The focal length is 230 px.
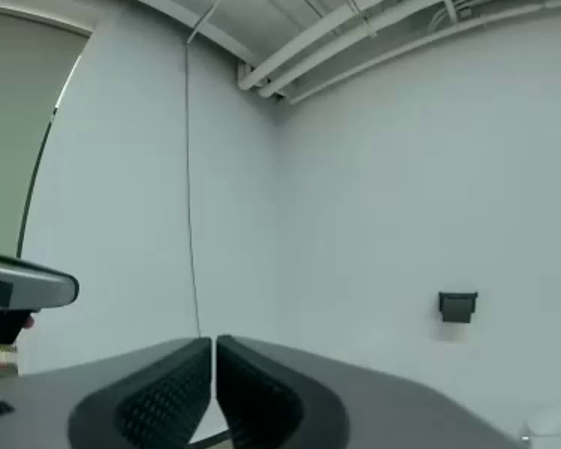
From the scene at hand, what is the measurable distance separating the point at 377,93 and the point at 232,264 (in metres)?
1.436

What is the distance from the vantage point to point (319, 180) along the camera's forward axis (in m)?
1.589

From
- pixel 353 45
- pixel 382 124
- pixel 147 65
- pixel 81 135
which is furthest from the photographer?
pixel 353 45

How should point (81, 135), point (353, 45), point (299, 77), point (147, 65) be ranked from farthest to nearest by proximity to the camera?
point (299, 77) > point (353, 45) > point (147, 65) > point (81, 135)

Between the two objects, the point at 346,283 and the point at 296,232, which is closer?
the point at 346,283

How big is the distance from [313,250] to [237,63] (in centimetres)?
157.2

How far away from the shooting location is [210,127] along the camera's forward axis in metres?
1.302

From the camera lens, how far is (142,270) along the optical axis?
2.918 feet

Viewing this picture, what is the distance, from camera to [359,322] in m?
1.250

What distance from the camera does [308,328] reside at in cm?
142.7

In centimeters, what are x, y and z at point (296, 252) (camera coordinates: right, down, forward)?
(11.7, 19.1, 160.3)

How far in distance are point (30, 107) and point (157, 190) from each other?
848 mm

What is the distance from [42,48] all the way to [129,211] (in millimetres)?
1192

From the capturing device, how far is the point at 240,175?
4.775 feet

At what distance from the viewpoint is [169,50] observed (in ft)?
3.685

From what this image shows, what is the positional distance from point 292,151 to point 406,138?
81.9cm

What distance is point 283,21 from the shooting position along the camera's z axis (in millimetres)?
1359

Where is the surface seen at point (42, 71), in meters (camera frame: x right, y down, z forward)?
(-1.219, -0.878, 0.640)

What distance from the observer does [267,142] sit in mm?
1736

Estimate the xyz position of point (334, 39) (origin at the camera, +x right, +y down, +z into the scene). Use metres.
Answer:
(0.402, -1.129, 1.222)

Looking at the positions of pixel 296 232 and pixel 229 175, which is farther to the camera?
pixel 296 232

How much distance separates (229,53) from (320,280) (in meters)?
1.846
